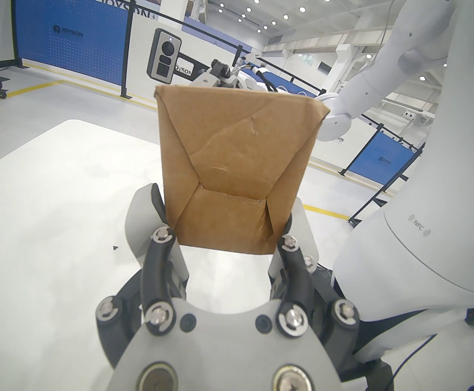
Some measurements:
> How about the carton, does it exceed 0.031 meters across? Write 1 for yes and 0 for no.
1
> Please tell me the depth of the carton as seen from the camera. I need it in m. Just the number.
0.086
